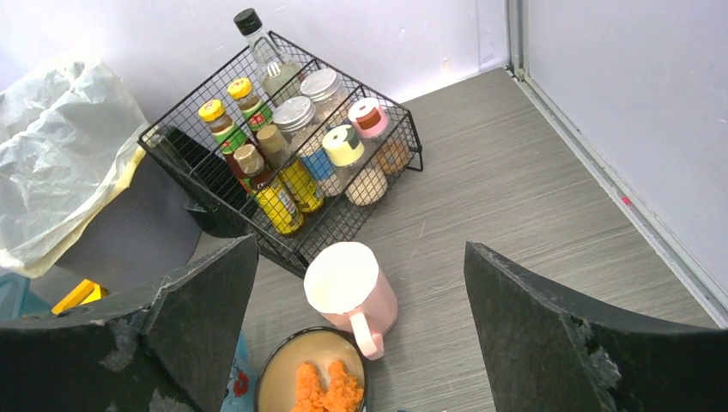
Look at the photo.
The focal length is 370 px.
Does the pink mug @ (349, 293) lie more than 40 centimeters away from the gripper's fingertips in a direct line? True or false? -> false
Quick one: is the bowl @ (319, 345) right or left of the gripper in the frame? -> left
Would the fingertips overshoot the bowl @ (319, 345) if the gripper advanced 3 centimeters? True or false? -> false
